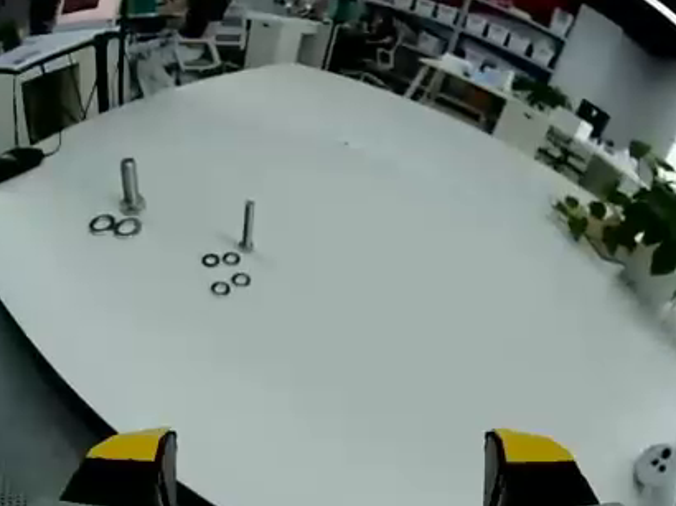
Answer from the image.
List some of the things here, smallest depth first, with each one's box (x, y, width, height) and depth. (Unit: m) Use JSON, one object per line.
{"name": "metal bolt", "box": [120, 158, 25, 58], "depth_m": 0.374}
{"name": "white storage bin", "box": [506, 31, 25, 25], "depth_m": 3.494}
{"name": "white storage bin", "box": [485, 21, 24, 25], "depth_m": 3.607}

